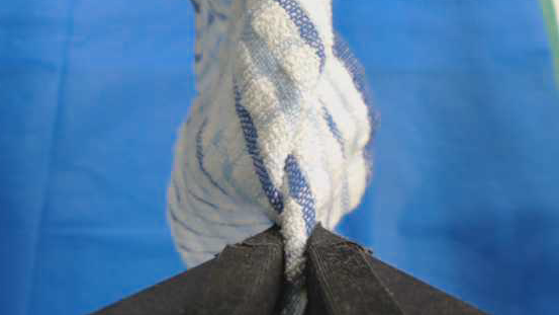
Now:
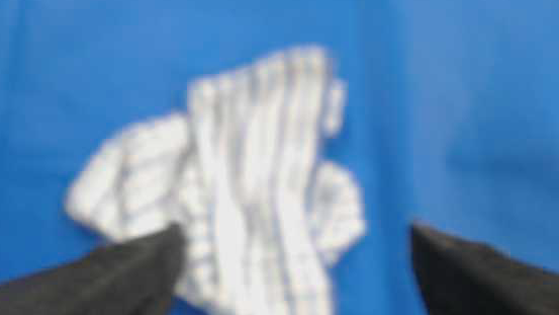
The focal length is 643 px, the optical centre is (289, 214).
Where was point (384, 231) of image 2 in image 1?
hidden
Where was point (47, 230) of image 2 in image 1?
[82, 289]
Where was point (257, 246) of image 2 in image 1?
hidden
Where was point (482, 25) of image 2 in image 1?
[434, 124]
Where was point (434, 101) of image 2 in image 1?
[394, 186]
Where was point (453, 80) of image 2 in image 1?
[410, 169]
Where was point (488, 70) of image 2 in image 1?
[439, 161]
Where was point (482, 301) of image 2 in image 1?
on the gripper
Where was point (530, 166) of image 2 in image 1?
[470, 240]
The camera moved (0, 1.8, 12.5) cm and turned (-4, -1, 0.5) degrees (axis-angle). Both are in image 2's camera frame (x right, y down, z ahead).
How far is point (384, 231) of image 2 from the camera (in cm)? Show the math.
Same point in image 1: hidden, so can't triangulate
Depth ≈ 48.8 cm
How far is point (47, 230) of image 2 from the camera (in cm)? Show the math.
Same point in image 1: (82, 289)
Lens distortion: small
Without the rotation = (82, 289) rotated by (4, 1, -0.5) degrees = (96, 245)
Disparity in x = 96 − 47 = 49 px
Pixels from centre = 96 − 289 = -193 px
Depth = (focal length × move right − pixels from centre × move ahead) / disparity = (643 × 0 − (-193) × 12.5) / 49 = (0 − (-2412.5)) / 49 = 2412.5 / 49 = 49.2 cm
